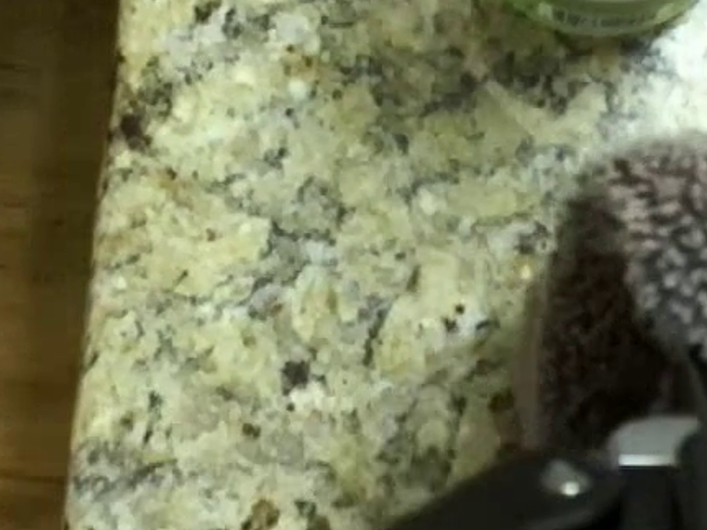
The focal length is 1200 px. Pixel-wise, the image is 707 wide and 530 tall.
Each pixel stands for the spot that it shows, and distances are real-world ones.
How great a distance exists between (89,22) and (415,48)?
933 millimetres

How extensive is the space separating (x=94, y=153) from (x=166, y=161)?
891mm

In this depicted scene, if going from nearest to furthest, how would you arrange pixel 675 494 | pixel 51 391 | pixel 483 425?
pixel 675 494, pixel 483 425, pixel 51 391

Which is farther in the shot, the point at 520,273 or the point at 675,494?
the point at 520,273

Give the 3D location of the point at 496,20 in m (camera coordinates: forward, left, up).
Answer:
(0.296, -0.035, 0.061)

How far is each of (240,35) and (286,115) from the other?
23 millimetres

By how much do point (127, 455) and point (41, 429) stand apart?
2.976 feet

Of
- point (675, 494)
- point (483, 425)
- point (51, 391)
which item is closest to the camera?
point (675, 494)

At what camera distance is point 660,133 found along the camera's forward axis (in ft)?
0.957

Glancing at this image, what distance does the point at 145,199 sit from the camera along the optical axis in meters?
0.304

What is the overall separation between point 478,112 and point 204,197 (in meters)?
0.070

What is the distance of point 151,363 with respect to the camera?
30.2 centimetres

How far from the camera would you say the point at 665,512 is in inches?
4.79

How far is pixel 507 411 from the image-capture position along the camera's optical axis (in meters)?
0.290

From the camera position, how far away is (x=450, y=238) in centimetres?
29.6

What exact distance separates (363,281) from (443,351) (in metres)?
0.026

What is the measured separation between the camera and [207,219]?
0.992 feet

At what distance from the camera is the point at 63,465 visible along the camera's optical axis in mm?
1165

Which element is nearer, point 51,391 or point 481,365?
point 481,365

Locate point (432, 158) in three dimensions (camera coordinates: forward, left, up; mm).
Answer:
(297, -20, 26)

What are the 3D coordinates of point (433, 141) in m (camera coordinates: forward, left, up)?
(0.297, -0.020, 0.030)

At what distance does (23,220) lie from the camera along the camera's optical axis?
117.9cm

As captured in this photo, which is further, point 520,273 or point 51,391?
point 51,391
